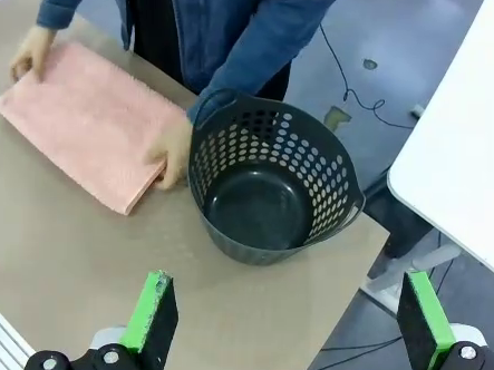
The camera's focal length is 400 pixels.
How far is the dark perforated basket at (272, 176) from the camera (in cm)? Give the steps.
True size ≈ 31.5 cm
Opposite edges: (230, 90), (303, 247)
Apparent size = √((303 - 230)² + (247 - 90)²) = 173 px
Depth = focal length · true size / apparent size = 400 · 31.5 / 173 = 72.8 cm
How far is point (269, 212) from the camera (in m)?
0.764
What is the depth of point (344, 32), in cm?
226.0
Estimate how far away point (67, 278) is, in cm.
64.7
